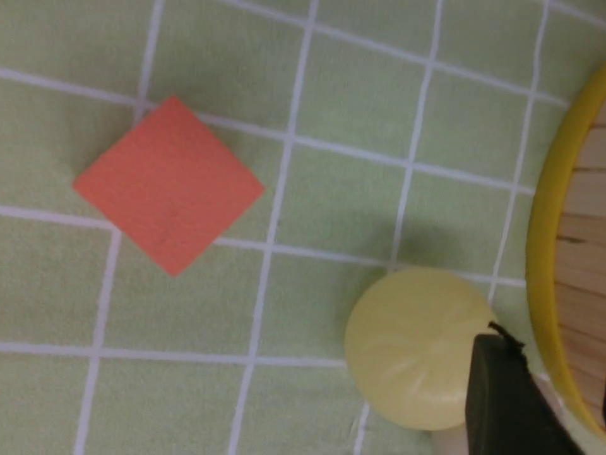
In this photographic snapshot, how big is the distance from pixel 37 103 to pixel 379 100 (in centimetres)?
11.3

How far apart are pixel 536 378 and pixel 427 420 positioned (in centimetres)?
7.3

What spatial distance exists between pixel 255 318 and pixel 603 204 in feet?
0.439

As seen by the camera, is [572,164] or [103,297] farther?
[572,164]

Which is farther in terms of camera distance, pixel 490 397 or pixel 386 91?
pixel 386 91

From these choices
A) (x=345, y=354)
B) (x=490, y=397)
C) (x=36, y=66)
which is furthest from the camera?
(x=345, y=354)

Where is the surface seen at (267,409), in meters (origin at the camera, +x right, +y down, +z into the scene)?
(-0.012, 0.065, 0.204)

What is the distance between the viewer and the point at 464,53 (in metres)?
0.223

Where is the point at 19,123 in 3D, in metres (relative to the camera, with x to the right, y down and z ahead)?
(-0.083, -0.031, 0.176)

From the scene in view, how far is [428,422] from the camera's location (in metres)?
0.194

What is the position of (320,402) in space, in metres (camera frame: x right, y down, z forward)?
(0.006, 0.065, 0.211)

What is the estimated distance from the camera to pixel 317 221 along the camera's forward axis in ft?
0.676

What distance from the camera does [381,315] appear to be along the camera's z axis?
0.197 m

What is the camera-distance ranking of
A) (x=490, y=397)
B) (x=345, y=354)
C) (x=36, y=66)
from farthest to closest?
(x=345, y=354) > (x=36, y=66) > (x=490, y=397)

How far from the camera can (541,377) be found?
24.0 cm

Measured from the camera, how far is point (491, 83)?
0.227 metres

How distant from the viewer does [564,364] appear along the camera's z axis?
22.6cm

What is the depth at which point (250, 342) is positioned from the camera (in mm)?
200

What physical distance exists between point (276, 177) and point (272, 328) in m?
0.053

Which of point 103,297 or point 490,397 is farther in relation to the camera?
point 103,297

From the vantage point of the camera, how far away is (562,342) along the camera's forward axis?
223 millimetres

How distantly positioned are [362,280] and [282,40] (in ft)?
0.297
